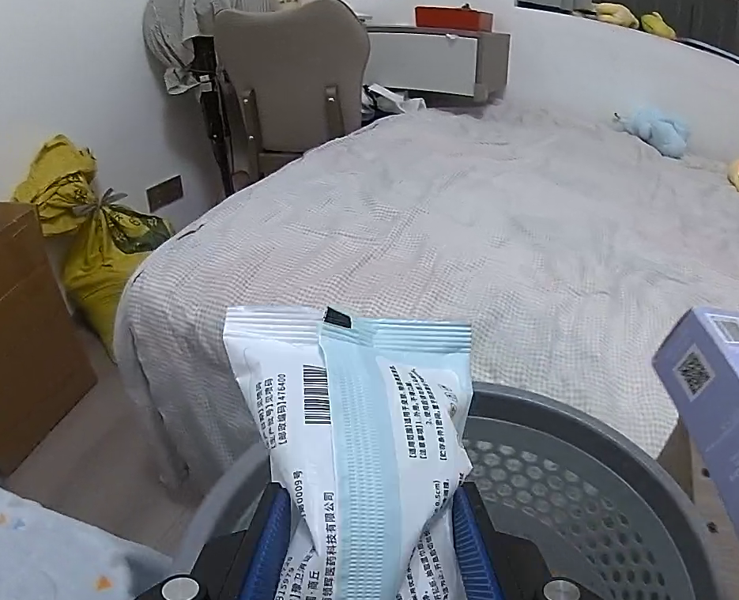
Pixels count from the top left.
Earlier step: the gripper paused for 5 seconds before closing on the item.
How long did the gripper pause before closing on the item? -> 5 seconds
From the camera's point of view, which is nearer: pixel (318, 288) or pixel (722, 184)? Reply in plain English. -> Checking pixel (318, 288) against pixel (722, 184), the one with less depth is pixel (318, 288).
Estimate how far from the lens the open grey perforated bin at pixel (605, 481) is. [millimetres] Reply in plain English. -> The open grey perforated bin at pixel (605, 481) is at a depth of 244 millimeters.
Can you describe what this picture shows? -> A gripper holds a white and light blue packet over a grey perforated basket in a bedroom, with a bed, a chair and a desk behind it.
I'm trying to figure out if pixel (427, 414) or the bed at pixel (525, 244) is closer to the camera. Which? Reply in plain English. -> Looking at pixel (427, 414) and the bed at pixel (525, 244), the camera sits closer to pixel (427, 414).
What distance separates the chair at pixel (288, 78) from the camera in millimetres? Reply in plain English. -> The z-distance from the camera to the chair at pixel (288, 78) is 1284 millimeters.
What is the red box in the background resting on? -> The desk
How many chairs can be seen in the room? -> One chair
